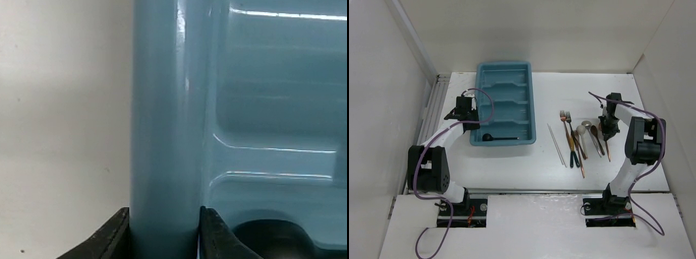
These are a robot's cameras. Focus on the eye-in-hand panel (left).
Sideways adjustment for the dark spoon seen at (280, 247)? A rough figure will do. Best guess: 5 centimetres right.
